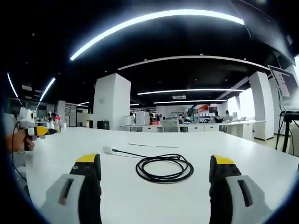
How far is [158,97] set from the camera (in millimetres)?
5390

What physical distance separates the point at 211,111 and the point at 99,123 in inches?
205.70

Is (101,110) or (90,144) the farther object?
(101,110)

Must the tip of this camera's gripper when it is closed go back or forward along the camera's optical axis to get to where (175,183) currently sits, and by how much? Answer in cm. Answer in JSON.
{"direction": "forward", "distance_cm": 4.6}

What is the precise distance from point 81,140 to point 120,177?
54.3 cm

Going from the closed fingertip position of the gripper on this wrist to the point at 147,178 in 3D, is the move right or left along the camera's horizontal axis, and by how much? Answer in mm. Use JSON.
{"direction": "left", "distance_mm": 28}

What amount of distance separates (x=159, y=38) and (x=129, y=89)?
251.3 cm

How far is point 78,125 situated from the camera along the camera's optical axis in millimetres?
5681

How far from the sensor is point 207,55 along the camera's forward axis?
2.14 metres

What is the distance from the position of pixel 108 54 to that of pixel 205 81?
13.364 ft

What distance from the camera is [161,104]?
5729mm

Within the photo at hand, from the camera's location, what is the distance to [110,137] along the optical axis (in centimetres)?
77.5

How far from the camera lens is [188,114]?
5.49m

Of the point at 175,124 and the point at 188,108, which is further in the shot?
the point at 188,108

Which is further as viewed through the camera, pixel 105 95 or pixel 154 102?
pixel 154 102

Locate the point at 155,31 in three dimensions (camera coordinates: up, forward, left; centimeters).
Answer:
(185.3, 165.2, -0.4)

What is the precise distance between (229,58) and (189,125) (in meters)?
2.48

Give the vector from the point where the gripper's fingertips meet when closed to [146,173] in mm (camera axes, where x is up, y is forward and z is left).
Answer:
(-92, 86, 34)

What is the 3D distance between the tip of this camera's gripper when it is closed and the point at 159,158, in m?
0.22

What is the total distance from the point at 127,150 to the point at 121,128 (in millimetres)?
3051

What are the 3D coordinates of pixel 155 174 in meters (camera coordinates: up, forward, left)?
(-0.158, 0.223, -0.001)

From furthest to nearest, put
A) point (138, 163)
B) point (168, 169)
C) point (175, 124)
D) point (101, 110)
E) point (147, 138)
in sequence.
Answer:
1. point (101, 110)
2. point (175, 124)
3. point (147, 138)
4. point (138, 163)
5. point (168, 169)

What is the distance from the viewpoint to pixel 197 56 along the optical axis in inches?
88.40

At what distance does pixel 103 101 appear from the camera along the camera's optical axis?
123.80 inches

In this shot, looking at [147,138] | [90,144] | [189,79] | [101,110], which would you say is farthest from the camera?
[189,79]

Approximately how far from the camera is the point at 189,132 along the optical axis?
1002mm

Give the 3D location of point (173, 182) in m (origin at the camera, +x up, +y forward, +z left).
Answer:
(-0.155, 0.181, -0.042)
